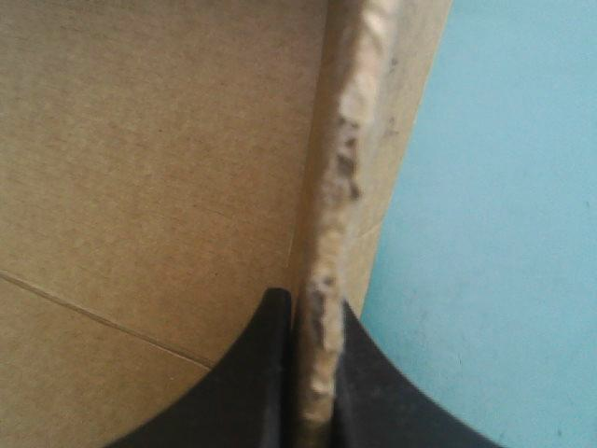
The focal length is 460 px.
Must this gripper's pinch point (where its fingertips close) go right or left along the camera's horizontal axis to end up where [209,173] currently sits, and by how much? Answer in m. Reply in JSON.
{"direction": "left", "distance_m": 0.037}

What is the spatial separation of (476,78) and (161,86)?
30.4 centimetres

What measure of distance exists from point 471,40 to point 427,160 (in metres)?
0.12

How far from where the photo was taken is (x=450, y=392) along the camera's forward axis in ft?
1.08

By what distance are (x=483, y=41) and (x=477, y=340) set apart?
9.98 inches

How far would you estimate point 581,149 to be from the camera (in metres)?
0.37

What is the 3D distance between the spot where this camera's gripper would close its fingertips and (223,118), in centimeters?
9.5

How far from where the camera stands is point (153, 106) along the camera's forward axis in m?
0.19

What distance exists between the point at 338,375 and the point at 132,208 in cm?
14.3

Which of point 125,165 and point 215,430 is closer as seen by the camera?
point 215,430

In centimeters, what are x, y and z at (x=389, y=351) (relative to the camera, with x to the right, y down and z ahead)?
(6.8, 11.0, 34.3)

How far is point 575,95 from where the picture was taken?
0.38m

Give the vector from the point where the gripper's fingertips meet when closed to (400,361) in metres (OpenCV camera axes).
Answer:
(0.074, 0.085, 0.218)

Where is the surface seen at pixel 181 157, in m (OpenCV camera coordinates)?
(-0.048, -0.019, 0.190)

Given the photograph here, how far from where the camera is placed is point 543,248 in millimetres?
350

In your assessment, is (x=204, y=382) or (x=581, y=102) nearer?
(x=204, y=382)

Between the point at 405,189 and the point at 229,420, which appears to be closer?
the point at 229,420

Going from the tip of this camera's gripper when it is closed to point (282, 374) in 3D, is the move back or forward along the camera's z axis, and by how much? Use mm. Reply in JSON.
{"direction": "back", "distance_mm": 36}

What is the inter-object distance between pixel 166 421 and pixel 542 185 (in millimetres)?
369

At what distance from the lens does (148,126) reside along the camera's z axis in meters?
0.19

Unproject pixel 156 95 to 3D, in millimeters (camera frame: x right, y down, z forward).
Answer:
(-57, -43, 187)

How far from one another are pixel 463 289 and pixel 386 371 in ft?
0.96

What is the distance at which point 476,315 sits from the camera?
1.125ft

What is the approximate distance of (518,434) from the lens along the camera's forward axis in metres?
0.32

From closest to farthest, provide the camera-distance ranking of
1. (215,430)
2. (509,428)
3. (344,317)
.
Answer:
(215,430) < (344,317) < (509,428)

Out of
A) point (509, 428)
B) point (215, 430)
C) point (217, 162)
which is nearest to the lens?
point (215, 430)

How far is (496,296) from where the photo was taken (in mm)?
345
